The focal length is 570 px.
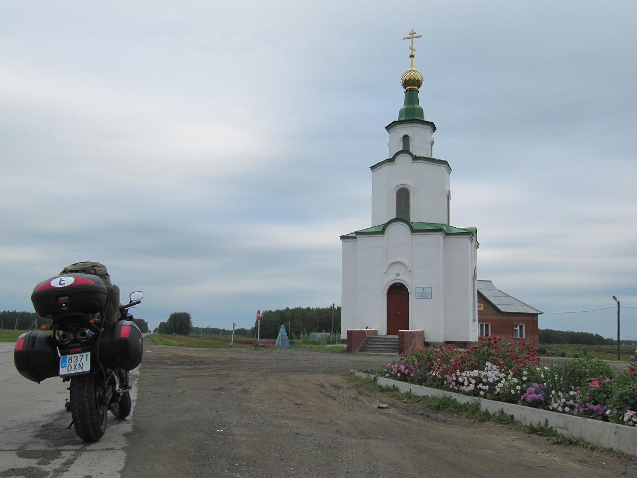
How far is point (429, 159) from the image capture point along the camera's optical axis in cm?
2872

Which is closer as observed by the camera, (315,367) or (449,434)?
(449,434)

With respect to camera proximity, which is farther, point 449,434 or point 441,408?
point 441,408

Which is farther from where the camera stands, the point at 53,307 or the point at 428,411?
the point at 428,411

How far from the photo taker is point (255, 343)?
31.0 meters

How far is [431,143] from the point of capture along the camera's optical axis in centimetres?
3008

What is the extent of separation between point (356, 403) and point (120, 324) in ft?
15.8

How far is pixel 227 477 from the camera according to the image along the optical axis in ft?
16.5

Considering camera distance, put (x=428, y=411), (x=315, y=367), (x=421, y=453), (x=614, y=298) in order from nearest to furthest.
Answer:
(x=421, y=453)
(x=428, y=411)
(x=315, y=367)
(x=614, y=298)

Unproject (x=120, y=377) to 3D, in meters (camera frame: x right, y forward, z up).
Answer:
(-2.51, 7.22, -1.76)

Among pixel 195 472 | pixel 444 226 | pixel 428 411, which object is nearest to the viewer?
pixel 195 472

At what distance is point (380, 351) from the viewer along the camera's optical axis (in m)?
24.6

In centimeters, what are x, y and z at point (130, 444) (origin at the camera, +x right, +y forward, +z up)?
(-205, 619, -224)

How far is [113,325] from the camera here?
20.9 ft

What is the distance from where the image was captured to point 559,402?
7.41m

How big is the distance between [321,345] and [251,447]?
78.7 ft

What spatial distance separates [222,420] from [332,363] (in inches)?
413

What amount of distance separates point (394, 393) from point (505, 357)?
91.8 inches

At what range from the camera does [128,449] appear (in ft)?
19.7

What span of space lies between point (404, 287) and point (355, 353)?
15.6ft

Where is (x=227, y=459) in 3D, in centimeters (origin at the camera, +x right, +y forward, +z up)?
(-89, 559, -216)

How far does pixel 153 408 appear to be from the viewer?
8555 mm

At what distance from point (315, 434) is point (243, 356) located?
1391 centimetres
